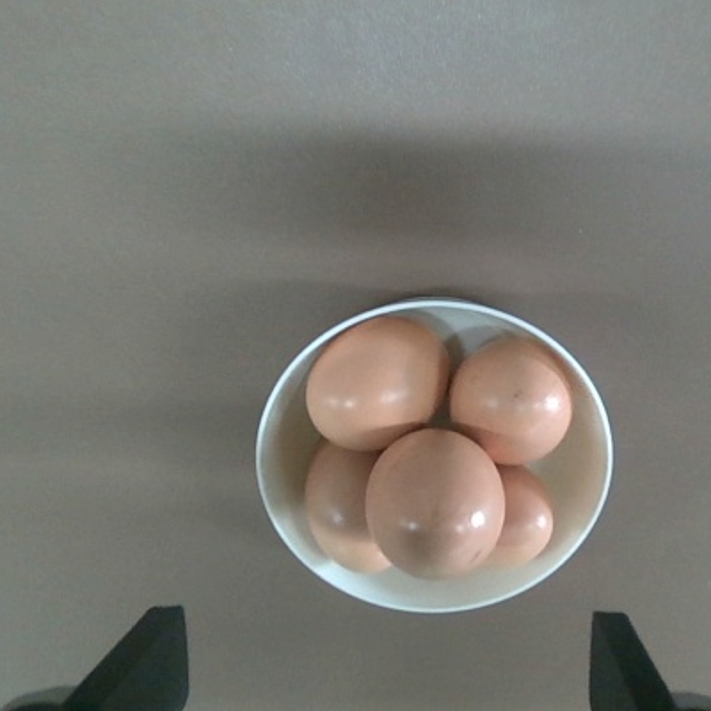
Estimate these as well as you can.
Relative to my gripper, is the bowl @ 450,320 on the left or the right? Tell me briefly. For the bowl, it's right.
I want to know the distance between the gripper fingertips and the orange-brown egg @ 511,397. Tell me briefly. About 8.5 centimetres straight-line.
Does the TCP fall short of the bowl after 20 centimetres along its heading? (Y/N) N
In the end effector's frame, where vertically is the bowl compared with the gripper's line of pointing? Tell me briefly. Should be 7.0 centimetres up.
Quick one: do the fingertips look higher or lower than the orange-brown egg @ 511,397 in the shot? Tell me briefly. The fingertips are lower in the shot.
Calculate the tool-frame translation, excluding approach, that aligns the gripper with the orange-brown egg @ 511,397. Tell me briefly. Shift 3.4 centimetres right and 4.7 centimetres up.
